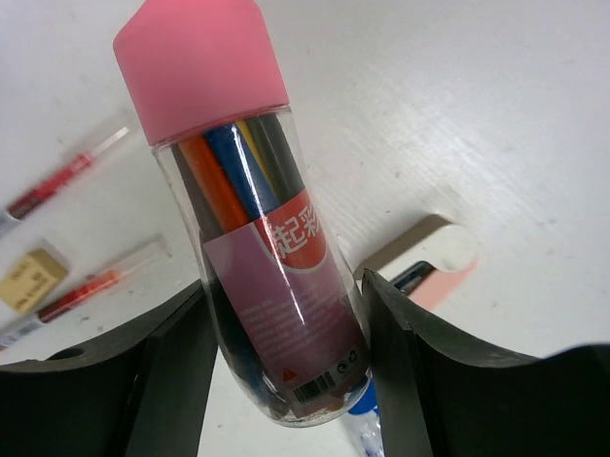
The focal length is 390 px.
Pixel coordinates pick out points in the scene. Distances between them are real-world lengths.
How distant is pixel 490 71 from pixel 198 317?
0.623ft

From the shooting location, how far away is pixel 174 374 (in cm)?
9.2

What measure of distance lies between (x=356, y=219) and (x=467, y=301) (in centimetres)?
8.4

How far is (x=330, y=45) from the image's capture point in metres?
0.20

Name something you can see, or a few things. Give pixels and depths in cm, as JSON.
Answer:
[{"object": "white-pink eraser", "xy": [432, 262], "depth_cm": 19.6}, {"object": "pink-capped dark tube", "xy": [252, 218], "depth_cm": 10.4}]

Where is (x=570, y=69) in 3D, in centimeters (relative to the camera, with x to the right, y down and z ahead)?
(14.0, -8.4, 20.0)

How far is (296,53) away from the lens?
0.651 ft

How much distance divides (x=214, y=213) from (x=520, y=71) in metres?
0.18

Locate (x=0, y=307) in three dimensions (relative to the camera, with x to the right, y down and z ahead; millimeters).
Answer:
(-183, 48, 229)

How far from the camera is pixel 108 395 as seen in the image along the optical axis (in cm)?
6.3

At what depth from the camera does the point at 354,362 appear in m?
0.12

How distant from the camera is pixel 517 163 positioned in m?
0.21

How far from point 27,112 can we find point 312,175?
156 mm

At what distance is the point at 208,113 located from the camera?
0.10m

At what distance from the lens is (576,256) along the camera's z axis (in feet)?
0.73

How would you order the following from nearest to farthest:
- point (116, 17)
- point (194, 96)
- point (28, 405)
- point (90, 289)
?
point (28, 405) → point (194, 96) → point (116, 17) → point (90, 289)

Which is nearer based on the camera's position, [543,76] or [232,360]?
[232,360]

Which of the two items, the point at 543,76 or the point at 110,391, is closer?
the point at 110,391
